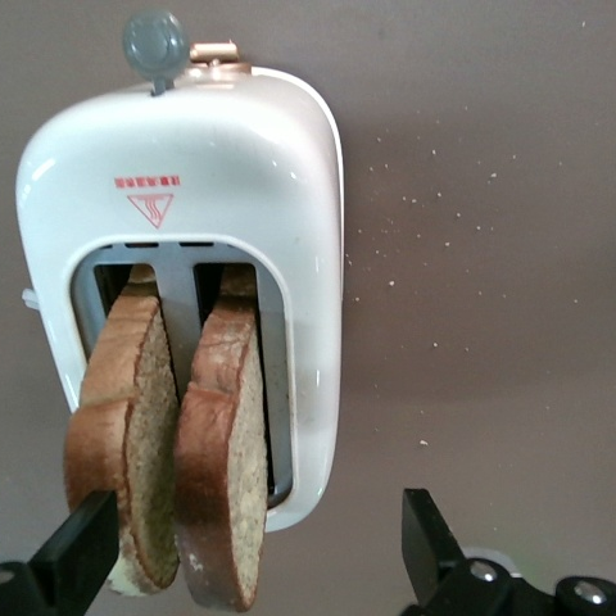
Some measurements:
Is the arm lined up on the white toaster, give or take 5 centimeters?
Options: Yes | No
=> No
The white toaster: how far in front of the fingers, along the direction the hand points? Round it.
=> 2 centimeters.
